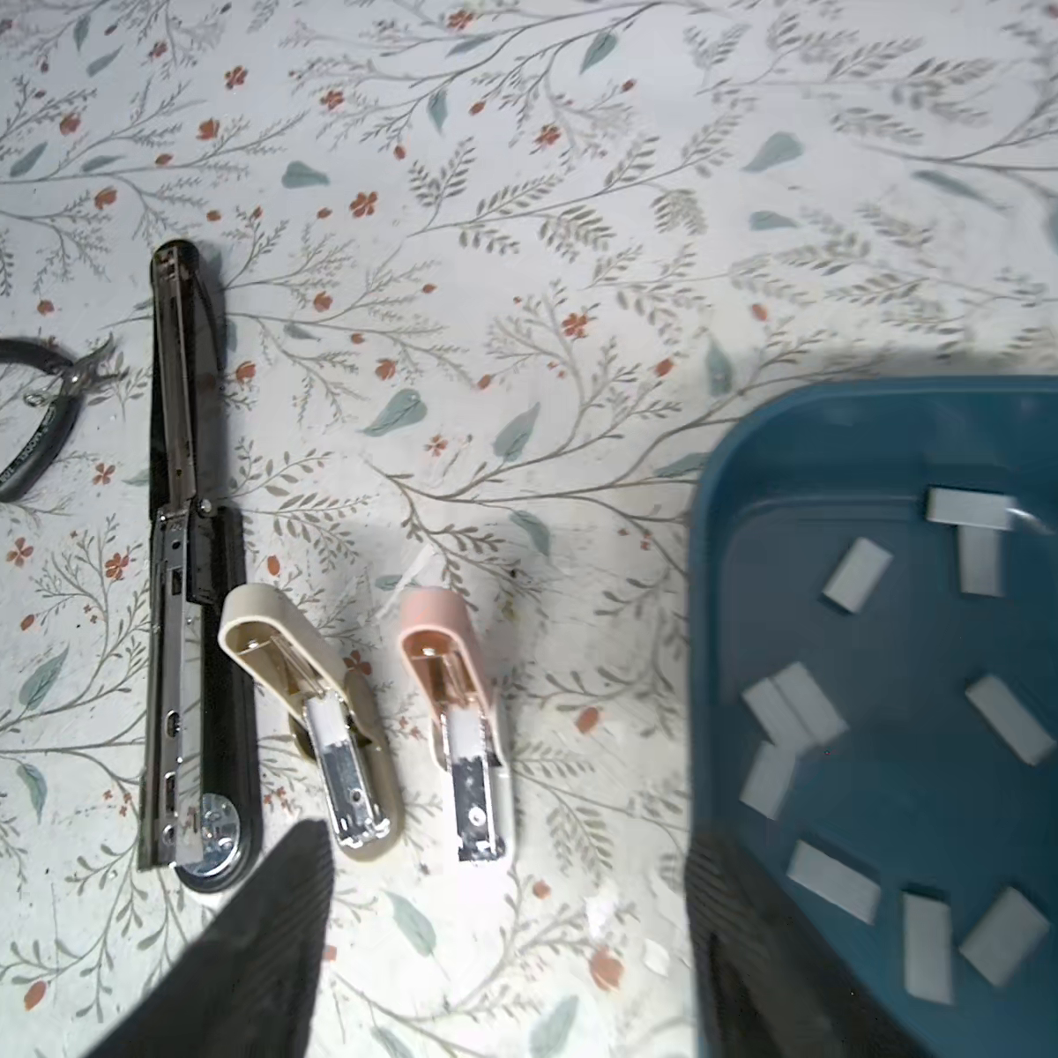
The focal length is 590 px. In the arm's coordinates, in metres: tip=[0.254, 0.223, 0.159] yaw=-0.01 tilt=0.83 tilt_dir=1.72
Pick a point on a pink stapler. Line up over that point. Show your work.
Pink stapler: at (454, 723)
Spot straight below the gripper: (568, 787)
Gap right in the picture: about -0.040 m
Gap up in the picture: about 0.023 m
Picture right, in the arm's axes = (cos(yaw), sin(yaw)) = (cos(-0.01), sin(-0.01)) = (1.000, -0.010)
Picture up, in the arm's axes = (-sin(yaw), cos(yaw)) = (0.010, 1.000)
Move = gap right * picture right + gap up * picture up = -0.040 * (1.000, -0.010) + 0.023 * (0.010, 1.000) = (-0.040, 0.023) m
New position = tip + move = (0.254, 0.223) + (-0.040, 0.023) = (0.214, 0.246) m
Length of the move = sqrt((-0.040)^2 + 0.023^2) = 0.046 m
Already lined up (within 0.02 m)? 0.046 >= 0.02, so no
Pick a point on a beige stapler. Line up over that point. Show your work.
Beige stapler: at (309, 713)
Spot straight below the gripper: (568, 787)
Gap right in the picture: about -0.099 m
Gap up in the picture: about 0.026 m
Picture right, in the arm's axes = (cos(yaw), sin(yaw)) = (cos(-0.01), sin(-0.01)) = (1.000, -0.010)
Picture up, in the arm's axes = (-sin(yaw), cos(yaw)) = (0.010, 1.000)
Move = gap right * picture right + gap up * picture up = -0.099 * (1.000, -0.010) + 0.026 * (0.010, 1.000) = (-0.099, 0.027) m
New position = tip + move = (0.254, 0.223) + (-0.099, 0.027) = (0.155, 0.250) m
Length of the move = sqrt((-0.099)^2 + 0.027^2) = 0.103 m
Already lined up (within 0.02 m)? 0.103 >= 0.02, so no
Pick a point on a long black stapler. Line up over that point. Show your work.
Long black stapler: at (183, 568)
Spot straight below the gripper: (568, 787)
Gap right in the picture: about -0.158 m
Gap up in the picture: about 0.082 m
Picture right, in the arm's axes = (cos(yaw), sin(yaw)) = (cos(-0.01), sin(-0.01)) = (1.000, -0.010)
Picture up, in the arm's axes = (-sin(yaw), cos(yaw)) = (0.010, 1.000)
Move = gap right * picture right + gap up * picture up = -0.158 * (1.000, -0.010) + 0.082 * (0.010, 1.000) = (-0.157, 0.084) m
New position = tip + move = (0.254, 0.223) + (-0.157, 0.084) = (0.097, 0.307) m
Length of the move = sqrt((-0.157)^2 + 0.084^2) = 0.178 m
Already lined up (within 0.02 m)? 0.178 >= 0.02, so no
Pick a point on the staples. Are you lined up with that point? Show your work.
Staples: at (1010, 719)
Spot straight below the gripper: (568, 787)
Gap right in the picture: about 0.157 m
Gap up in the picture: about 0.022 m
Picture right, in the arm's axes = (cos(yaw), sin(yaw)) = (cos(-0.01), sin(-0.01)) = (1.000, -0.010)
Picture up, in the arm's axes = (-sin(yaw), cos(yaw)) = (0.010, 1.000)
Move = gap right * picture right + gap up * picture up = 0.157 * (1.000, -0.010) + 0.022 * (0.010, 1.000) = (0.157, 0.020) m
New position = tip + move = (0.254, 0.223) + (0.157, 0.020) = (0.411, 0.243) m
Length of the move = sqrt(0.157^2 + 0.020^2) = 0.158 m
Lined up (within 0.02 m)? 0.158 >= 0.02, so no
